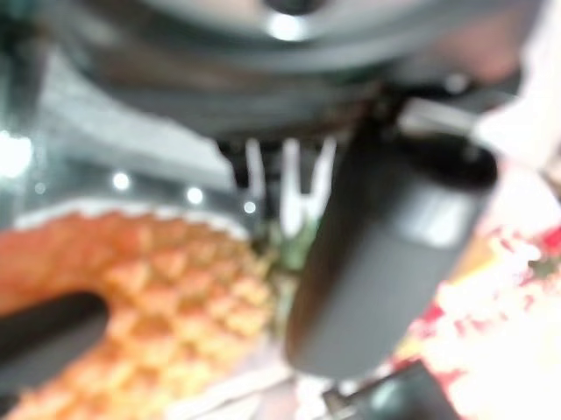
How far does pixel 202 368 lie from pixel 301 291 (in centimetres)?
5.2

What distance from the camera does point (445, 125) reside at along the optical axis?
52mm

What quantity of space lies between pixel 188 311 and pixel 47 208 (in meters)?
0.205

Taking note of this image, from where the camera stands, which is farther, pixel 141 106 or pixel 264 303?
pixel 264 303

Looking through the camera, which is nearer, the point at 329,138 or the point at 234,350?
the point at 329,138

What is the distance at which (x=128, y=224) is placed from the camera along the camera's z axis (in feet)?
0.348

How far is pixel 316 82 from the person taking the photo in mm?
50

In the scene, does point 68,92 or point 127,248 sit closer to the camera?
point 127,248

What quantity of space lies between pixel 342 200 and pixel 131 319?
3.03 inches

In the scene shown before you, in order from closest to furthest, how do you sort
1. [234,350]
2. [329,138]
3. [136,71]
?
[136,71], [329,138], [234,350]

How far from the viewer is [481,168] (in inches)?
1.98

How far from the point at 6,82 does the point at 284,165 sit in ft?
0.509

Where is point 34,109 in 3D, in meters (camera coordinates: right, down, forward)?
(-0.153, -0.066, 0.154)

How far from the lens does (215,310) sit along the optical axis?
10.8 cm

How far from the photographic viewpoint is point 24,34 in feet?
0.411

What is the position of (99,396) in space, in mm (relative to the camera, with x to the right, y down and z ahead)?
(-61, 55, 82)

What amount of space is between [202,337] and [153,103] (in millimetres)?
81

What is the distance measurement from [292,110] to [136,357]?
0.087 m

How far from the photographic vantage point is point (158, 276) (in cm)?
9.6

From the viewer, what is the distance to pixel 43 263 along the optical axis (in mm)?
88

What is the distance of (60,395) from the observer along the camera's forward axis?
0.072 meters

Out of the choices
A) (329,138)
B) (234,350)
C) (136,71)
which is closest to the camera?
(136,71)

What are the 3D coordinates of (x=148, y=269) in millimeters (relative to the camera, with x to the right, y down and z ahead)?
(-52, 18, 96)
